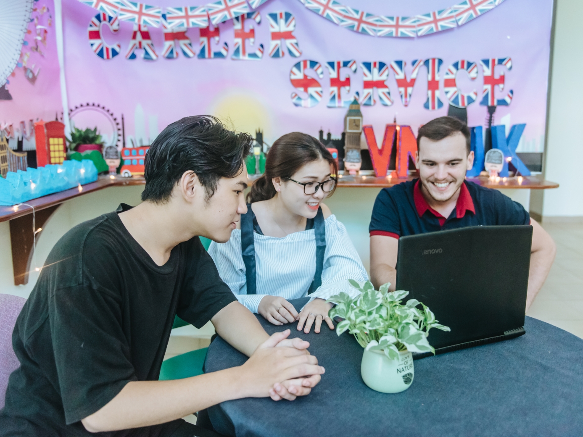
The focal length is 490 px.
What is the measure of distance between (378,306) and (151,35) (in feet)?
10.9

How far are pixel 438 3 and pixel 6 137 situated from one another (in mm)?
3081

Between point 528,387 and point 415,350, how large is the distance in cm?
31

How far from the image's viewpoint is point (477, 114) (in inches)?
147

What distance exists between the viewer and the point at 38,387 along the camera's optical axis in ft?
3.63

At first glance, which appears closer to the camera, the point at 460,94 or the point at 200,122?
the point at 200,122

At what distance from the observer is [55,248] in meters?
1.10

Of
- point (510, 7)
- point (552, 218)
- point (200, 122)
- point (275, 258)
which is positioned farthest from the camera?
point (552, 218)

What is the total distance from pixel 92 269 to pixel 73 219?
2.92m

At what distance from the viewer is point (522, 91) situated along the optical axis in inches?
145

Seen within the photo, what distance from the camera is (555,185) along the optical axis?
3382 millimetres

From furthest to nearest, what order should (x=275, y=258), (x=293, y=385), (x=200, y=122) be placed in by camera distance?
(x=275, y=258), (x=200, y=122), (x=293, y=385)

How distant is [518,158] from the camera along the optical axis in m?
3.74

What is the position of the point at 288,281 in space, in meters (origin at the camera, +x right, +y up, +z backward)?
(-0.01, -0.25, -1.98)

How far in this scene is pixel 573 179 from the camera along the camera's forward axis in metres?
6.05

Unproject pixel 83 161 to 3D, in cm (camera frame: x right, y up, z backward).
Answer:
(-139, 38, -327)

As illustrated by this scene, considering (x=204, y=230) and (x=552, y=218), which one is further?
(x=552, y=218)

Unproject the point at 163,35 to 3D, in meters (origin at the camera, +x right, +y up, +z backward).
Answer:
(-0.97, 1.39, -3.72)

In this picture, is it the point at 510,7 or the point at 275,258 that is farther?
the point at 510,7

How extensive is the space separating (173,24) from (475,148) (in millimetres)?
2418

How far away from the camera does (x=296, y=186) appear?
1949mm

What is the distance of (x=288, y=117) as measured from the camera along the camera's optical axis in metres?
3.82

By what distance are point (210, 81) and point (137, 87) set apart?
0.56m
